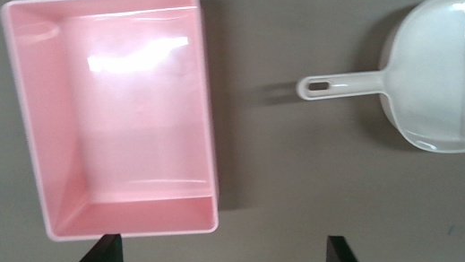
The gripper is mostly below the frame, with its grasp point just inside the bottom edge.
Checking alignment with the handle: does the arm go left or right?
Right
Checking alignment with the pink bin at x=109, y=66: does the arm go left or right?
Left
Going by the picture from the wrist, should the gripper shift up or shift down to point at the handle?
Up
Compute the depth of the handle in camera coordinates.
20in
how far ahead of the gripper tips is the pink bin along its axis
15in
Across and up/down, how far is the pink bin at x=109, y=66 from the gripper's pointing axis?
Left 8in, up 5in
